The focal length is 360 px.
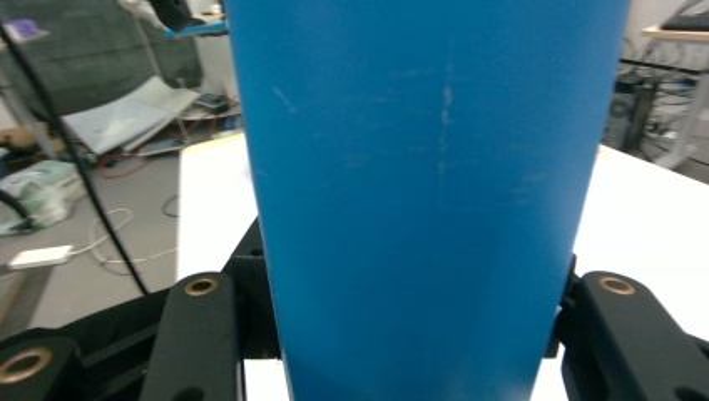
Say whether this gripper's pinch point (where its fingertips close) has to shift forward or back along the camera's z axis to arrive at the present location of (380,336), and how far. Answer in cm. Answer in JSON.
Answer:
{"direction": "back", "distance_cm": 5.0}

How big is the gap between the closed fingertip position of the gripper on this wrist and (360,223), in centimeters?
6.0

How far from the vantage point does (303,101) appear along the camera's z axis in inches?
1.78

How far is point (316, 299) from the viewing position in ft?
0.198

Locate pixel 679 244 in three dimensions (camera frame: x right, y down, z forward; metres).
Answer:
(0.293, 0.040, 0.325)

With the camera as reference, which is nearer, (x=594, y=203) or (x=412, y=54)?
(x=412, y=54)

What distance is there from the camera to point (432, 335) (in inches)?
2.41

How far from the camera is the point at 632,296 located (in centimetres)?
6.8

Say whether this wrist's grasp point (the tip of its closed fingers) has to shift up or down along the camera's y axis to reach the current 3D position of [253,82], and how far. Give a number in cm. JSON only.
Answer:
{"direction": "up", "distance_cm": 2.2}

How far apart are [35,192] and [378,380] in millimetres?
2326

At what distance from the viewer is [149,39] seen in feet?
9.453

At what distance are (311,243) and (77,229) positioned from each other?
6.893ft

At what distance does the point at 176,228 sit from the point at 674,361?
183.3 cm

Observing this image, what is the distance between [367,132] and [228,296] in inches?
1.71

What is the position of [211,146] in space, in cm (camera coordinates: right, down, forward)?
(-25.7, -9.7, 65.4)

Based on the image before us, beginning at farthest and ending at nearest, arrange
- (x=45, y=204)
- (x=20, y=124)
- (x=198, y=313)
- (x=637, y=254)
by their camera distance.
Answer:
1. (x=20, y=124)
2. (x=45, y=204)
3. (x=637, y=254)
4. (x=198, y=313)

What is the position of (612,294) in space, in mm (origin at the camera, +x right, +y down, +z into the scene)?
(49, 18, 68)

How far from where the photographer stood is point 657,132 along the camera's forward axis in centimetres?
179.3

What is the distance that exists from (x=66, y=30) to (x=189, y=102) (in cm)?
90.7

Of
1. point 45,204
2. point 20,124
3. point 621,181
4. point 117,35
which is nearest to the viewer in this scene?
point 621,181

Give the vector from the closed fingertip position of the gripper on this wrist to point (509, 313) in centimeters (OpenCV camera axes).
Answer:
(1.7, 1.2, -5.2)

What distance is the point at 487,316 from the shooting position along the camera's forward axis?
0.060 metres

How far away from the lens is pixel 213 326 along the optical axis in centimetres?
6.1

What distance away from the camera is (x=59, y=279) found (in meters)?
1.404

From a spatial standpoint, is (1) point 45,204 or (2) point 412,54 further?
(1) point 45,204

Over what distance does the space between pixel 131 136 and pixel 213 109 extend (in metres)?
0.657

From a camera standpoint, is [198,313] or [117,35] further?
[117,35]
